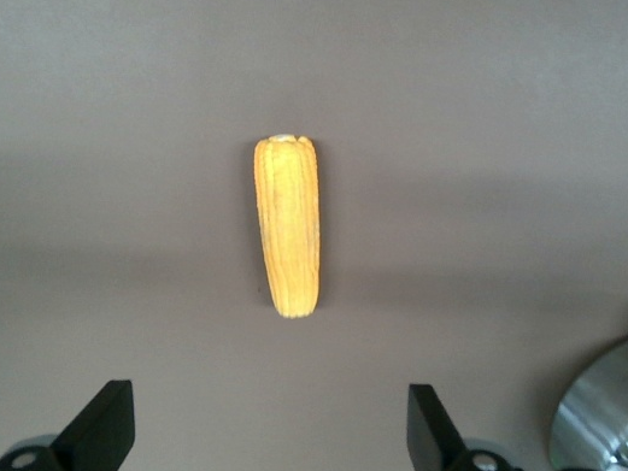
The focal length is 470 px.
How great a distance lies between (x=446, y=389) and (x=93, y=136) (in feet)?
1.330

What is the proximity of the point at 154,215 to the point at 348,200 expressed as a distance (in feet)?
0.566

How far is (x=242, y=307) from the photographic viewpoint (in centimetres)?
43.9

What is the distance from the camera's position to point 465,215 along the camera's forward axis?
0.417 m

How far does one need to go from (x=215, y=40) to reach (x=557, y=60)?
281mm

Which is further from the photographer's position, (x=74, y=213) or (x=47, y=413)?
(x=47, y=413)

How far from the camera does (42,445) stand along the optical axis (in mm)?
112

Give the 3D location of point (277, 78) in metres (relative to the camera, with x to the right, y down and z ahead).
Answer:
(-0.030, -0.129, 0.381)

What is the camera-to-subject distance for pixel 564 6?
1.213ft

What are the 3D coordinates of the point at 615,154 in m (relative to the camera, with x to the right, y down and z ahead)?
(0.261, -0.070, 0.404)

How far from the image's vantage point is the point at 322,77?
0.381 meters

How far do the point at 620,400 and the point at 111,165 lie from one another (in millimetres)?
488

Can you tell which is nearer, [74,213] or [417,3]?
[417,3]

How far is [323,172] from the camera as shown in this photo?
0.404m

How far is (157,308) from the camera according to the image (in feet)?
1.435

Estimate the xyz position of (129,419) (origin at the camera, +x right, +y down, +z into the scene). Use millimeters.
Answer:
(-59, 59, 149)

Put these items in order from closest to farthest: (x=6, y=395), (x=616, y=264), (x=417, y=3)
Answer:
(x=417, y=3) < (x=616, y=264) < (x=6, y=395)

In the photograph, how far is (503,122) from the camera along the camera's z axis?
0.394m

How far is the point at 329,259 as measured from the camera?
42.6 cm

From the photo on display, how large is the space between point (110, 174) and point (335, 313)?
0.783 ft

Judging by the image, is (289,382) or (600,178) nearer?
(600,178)

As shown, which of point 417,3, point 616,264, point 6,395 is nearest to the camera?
point 417,3

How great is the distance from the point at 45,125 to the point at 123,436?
33.7 centimetres
